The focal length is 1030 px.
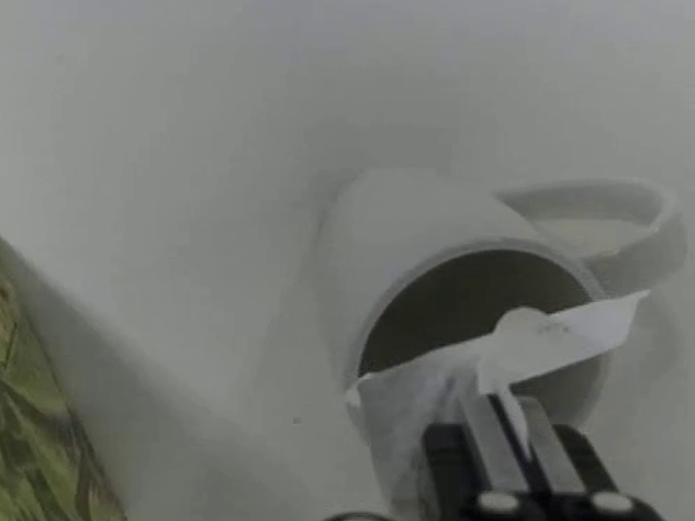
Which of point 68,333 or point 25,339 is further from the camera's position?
point 68,333

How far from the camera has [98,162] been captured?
0.330 metres

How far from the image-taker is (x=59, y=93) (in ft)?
1.050

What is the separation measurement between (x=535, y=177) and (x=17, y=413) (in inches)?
7.43

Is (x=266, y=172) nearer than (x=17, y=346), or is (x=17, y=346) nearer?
(x=17, y=346)

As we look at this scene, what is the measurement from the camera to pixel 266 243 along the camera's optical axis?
352 millimetres

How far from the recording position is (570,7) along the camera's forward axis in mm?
341

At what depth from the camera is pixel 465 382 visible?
0.575 feet

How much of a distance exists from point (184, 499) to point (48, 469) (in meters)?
0.088

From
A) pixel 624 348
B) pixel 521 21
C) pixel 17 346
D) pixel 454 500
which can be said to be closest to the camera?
pixel 454 500

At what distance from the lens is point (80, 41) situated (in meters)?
0.316

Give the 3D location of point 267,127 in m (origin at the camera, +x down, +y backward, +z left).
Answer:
(-0.043, -0.337, 0.026)

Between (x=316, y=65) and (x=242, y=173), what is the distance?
1.66 inches

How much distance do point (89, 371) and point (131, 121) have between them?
0.296 ft

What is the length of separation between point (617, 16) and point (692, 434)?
17.5 cm

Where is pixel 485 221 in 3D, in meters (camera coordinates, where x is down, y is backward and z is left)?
(-0.009, -0.258, -0.034)

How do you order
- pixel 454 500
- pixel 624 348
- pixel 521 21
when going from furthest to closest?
pixel 624 348
pixel 521 21
pixel 454 500

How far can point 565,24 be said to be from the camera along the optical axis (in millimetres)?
343

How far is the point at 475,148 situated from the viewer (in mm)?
353

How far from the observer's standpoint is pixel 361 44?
333mm

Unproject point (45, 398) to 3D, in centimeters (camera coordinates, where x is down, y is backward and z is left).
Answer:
(4.4, -32.6, 9.7)

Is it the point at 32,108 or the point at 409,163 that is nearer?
the point at 32,108
